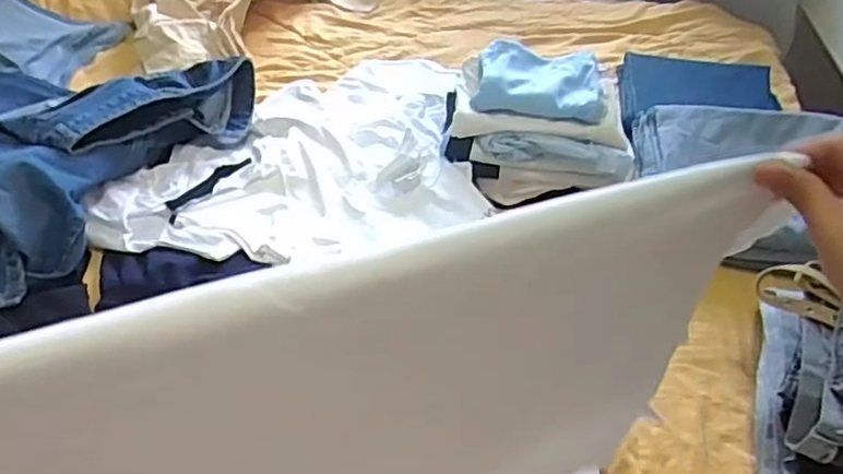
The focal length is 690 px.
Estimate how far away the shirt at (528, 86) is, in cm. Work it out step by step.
Edge pixels: (468, 84), (604, 99)
Real size ~ 20.1 cm
Apparent size = sqrt((604 - 468)**2 + (99 - 84)**2) = 137 px
Distance from the camera = focal length * real size / apparent size = 690 * 20.1 / 137 = 101.2 cm
